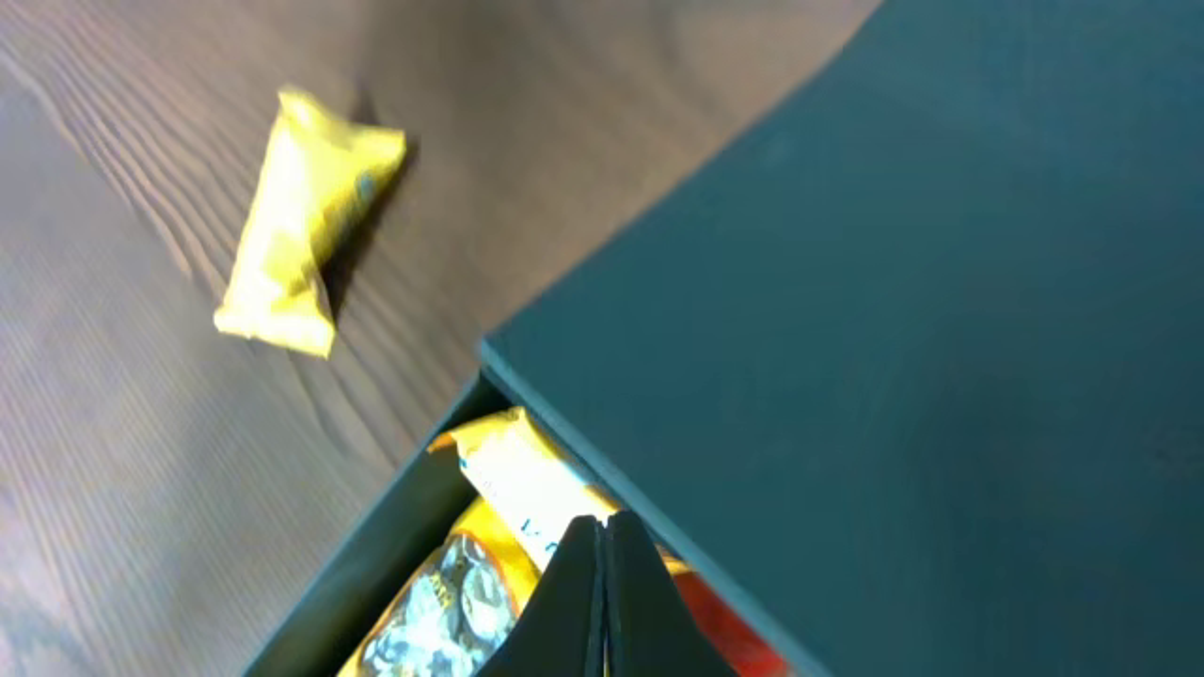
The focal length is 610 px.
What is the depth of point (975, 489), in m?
0.149
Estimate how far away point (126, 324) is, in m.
0.359
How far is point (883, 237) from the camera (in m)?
0.188
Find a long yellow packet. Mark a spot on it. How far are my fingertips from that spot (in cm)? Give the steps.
Where the fingertips would meet: pixel (594, 559), depth ≈ 9.5 cm
Long yellow packet: pixel (332, 158), depth ≈ 28.7 cm
Ahead = object depth - fingertip depth = 28.7 - 9.5 = 19.2 cm
Right of the fingertips ≈ -12.4 cm
Down from the fingertips ≈ -11.8 cm
Total distance = √(ahead² + right² + down²) = √(19.2² + (-12.4)² + (-11.8)²) = 25.7 cm
